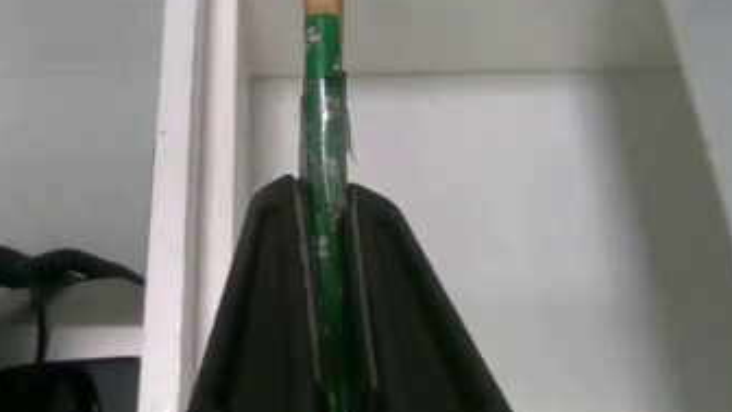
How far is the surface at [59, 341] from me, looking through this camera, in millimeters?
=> 616 millimeters
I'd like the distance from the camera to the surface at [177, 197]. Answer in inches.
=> 13.4 inches
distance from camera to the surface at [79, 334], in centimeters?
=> 61.8 centimeters
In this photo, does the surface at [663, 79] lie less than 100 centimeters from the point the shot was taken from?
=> yes
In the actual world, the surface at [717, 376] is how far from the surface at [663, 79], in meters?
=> 0.222 meters
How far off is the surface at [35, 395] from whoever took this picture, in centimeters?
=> 59.8 centimeters
